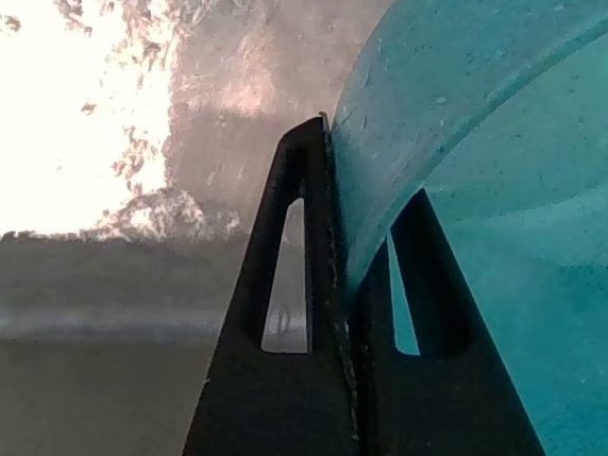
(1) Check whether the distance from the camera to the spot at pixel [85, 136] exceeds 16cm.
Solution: Yes.
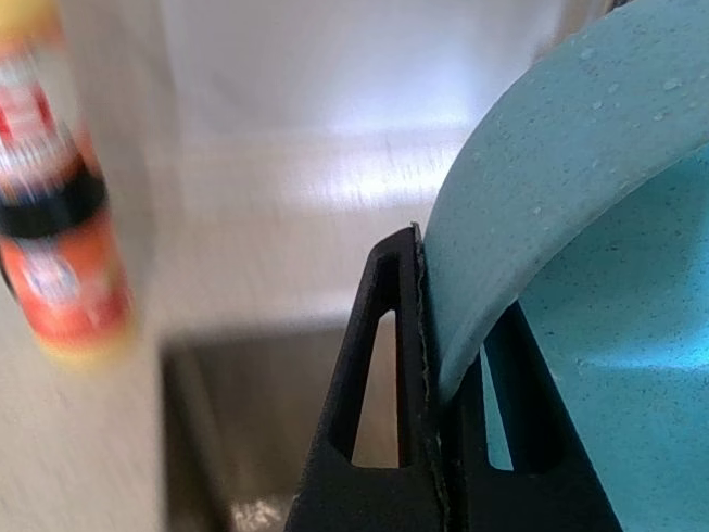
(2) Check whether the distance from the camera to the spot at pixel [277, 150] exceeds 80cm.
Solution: No.
